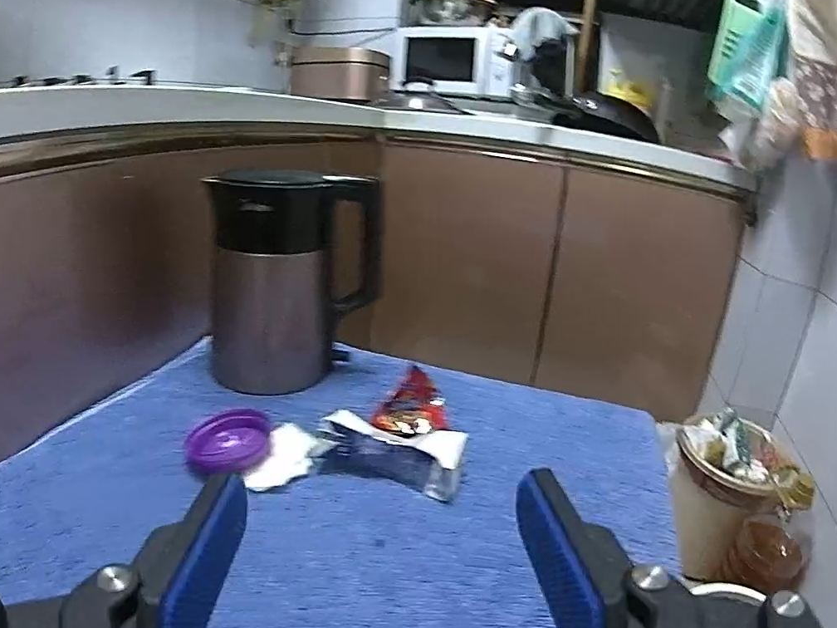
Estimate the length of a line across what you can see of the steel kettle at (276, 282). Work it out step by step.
Physical size ≈ 18.9 cm
Edges: (212, 282), (379, 282)
Apparent size = 379 - 212 = 167 px
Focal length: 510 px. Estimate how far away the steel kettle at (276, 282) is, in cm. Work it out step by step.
Distance = focal length × physical size / apparent size = 510 × 18.9 / 167 = 57.7 cm
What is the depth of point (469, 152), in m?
1.12
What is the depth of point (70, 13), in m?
0.78
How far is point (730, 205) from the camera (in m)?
0.93
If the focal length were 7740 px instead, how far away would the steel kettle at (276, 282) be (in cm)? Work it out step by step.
Distance = focal length × physical size / apparent size = 7740 × 18.9 / 167 = 876.0 cm
